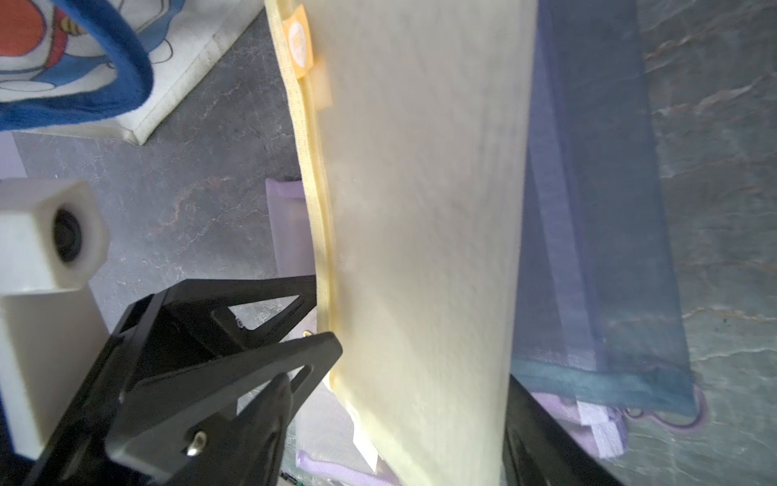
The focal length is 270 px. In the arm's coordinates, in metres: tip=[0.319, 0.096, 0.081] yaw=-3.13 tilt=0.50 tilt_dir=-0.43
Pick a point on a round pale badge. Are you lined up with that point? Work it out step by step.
Round pale badge: at (298, 46)
Going straight down, the gripper lands at: (445, 302)
Gap right in the picture ≈ -0.057 m
Gap up in the picture ≈ 0.116 m
Picture right, in the arm's axes = (cos(yaw), sin(yaw)) = (cos(-3.13), sin(-3.13)) = (-1.000, -0.012)
Picture up, in the arm's axes = (-sin(yaw), cos(yaw)) = (0.012, -1.000)
Move = gap right × picture right + gap up × picture up = -0.057 × (-1.000, -0.012) + 0.116 × (0.012, -1.000) = (0.058, -0.115) m
Goal = tip + move = (0.319, 0.096) + (0.058, -0.115) = (0.377, -0.019) m
Distance to move = √(0.058² + (-0.115)²) = 0.129 m
Lined up (within 0.02 m)? 0.129 ≥ 0.02, so no
